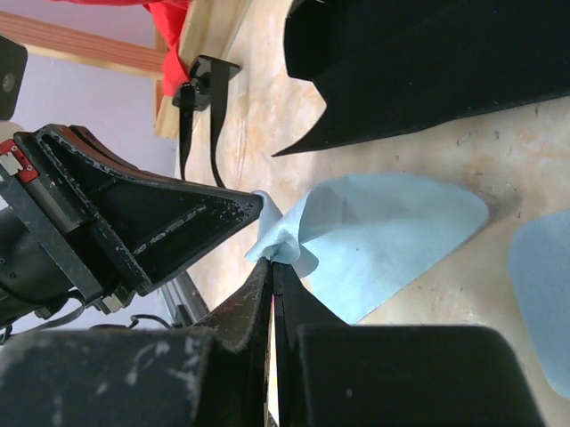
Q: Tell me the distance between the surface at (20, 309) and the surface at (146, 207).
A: 8.4 centimeters
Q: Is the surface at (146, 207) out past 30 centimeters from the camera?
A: no
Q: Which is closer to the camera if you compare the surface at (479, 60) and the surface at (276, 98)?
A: the surface at (479, 60)
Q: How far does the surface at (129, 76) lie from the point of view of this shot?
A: 61.0 centimeters
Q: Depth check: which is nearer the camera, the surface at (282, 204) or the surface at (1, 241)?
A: the surface at (1, 241)
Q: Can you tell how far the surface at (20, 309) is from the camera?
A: 18.3 centimeters
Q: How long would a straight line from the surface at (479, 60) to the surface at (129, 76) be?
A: 62.5 centimeters
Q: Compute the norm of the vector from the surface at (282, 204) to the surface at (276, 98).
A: 9.0 centimeters
